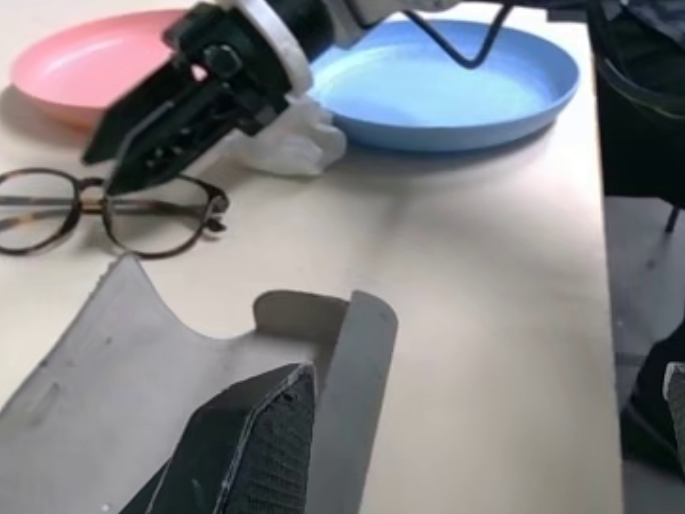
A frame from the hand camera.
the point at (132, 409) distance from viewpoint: 28.9 centimetres.
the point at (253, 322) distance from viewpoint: 33.4 centimetres.
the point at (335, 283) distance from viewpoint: 35.6 centimetres.
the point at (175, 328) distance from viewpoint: 32.3 centimetres.
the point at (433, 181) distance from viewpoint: 43.4 centimetres.
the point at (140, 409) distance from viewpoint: 28.9 centimetres.
